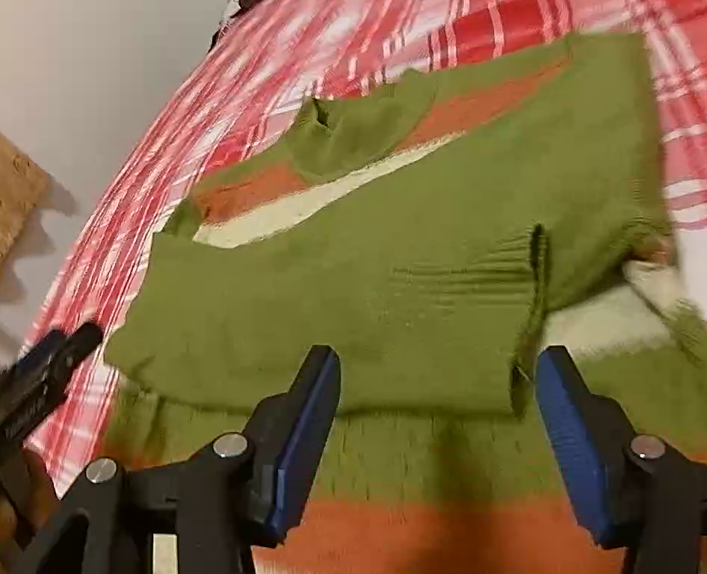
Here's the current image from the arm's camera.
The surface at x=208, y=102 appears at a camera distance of 77.8 cm.
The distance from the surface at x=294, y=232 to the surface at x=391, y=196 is 7.7 cm.
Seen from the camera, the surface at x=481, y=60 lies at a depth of 31.0 cm.
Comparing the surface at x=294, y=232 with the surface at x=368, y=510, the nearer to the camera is the surface at x=368, y=510.
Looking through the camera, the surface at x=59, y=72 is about 157.1 cm away.
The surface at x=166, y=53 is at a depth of 193.5 cm.
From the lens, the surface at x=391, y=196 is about 26.5 cm away.
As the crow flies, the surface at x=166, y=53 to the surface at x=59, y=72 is 57.6 cm.
